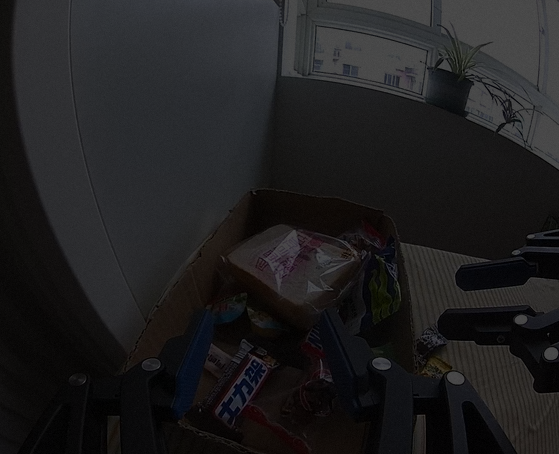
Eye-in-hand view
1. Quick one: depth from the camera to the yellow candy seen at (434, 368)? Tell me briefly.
The yellow candy seen at (434, 368) sits about 18.0 cm away.
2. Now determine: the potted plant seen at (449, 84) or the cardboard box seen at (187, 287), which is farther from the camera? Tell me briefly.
That's the potted plant.
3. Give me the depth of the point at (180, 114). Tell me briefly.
The depth is 21.3 cm.
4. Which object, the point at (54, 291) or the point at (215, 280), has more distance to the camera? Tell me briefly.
The point at (215, 280), I'd say.
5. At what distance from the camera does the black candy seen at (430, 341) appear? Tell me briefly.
Its depth is about 20.3 cm.
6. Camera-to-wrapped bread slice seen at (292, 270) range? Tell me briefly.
Depth: 21.1 cm.
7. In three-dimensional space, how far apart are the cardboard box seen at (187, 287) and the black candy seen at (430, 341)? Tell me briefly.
approx 22.6 cm
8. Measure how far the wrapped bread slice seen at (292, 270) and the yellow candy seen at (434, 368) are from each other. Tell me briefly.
It's about 16.3 cm.
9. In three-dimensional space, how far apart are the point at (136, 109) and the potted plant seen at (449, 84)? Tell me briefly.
Around 76.2 cm.
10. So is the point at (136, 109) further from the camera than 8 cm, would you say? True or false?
True.
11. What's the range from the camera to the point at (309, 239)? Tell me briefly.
Approximately 24.2 cm.
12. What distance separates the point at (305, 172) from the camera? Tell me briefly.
Estimated at 74.7 cm.
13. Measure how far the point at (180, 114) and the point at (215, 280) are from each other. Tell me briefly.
They're about 16.0 cm apart.
